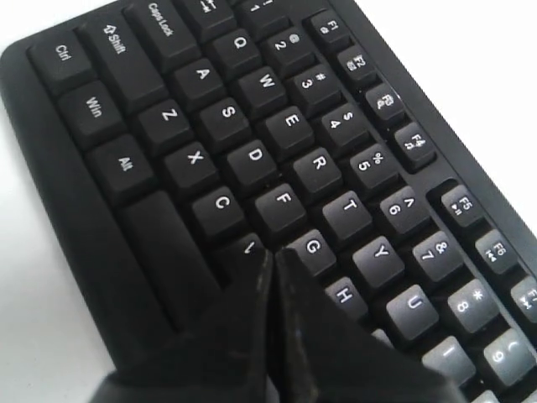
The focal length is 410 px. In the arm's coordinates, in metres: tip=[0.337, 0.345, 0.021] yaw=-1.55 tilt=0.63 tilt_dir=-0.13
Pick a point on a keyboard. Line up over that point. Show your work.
Keyboard: at (198, 136)
Where the gripper would land: (266, 300)
Gap right in the image ≈ -0.026 m
Gap up in the image ≈ 0.057 m
Image right, in the arm's axes = (cos(yaw), sin(yaw)) = (cos(-1.55), sin(-1.55)) = (0.021, -1.000)
Image up, in the arm's axes = (-sin(yaw), cos(yaw)) = (1.000, 0.021)
Move = gap right · image right + gap up · image up = -0.026 · (0.021, -1.000) + 0.057 · (1.000, 0.021) = (0.056, 0.027) m
New position = tip + move = (0.337, 0.345) + (0.056, 0.027) = (0.393, 0.372) m
Distance to move = √(0.056² + 0.027²) = 0.062 m
Lined up before the move (within 0.02 m)? 0.062 ≥ 0.02, so no
